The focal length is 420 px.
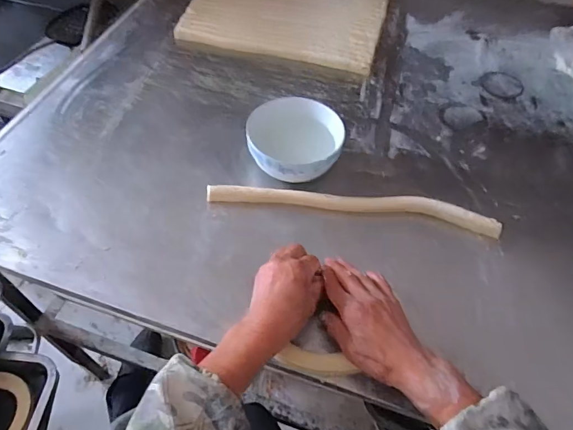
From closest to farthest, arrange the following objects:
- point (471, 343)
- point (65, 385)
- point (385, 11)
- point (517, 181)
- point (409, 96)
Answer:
1. point (471, 343)
2. point (517, 181)
3. point (409, 96)
4. point (385, 11)
5. point (65, 385)

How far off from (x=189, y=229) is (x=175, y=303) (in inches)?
4.53

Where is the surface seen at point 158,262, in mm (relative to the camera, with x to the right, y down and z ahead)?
(-179, 66, 572)

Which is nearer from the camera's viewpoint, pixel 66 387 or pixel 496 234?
pixel 496 234

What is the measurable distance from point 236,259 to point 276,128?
0.717ft

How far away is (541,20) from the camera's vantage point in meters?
0.986

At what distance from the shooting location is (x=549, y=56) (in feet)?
2.948

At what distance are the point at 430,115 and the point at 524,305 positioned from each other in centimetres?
37.9

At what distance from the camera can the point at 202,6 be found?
3.165 feet

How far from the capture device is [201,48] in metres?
0.911

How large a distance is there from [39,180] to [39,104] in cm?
20.9

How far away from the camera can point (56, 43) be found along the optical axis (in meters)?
1.081

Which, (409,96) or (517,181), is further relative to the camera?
(409,96)

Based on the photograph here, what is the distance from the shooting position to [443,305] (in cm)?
55.2

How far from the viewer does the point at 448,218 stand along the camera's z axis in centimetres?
61.9

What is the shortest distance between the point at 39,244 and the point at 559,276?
2.393 feet

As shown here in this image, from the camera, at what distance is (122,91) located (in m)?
0.812

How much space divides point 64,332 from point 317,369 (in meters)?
0.586

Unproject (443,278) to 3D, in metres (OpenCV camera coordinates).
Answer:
(0.207, 0.084, 0.573)

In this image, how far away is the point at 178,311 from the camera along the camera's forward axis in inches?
20.81

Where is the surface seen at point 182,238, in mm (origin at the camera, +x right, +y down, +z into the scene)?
(-150, 34, 595)

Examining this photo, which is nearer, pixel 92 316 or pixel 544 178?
pixel 544 178

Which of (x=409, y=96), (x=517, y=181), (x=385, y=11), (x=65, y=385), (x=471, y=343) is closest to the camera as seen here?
(x=471, y=343)
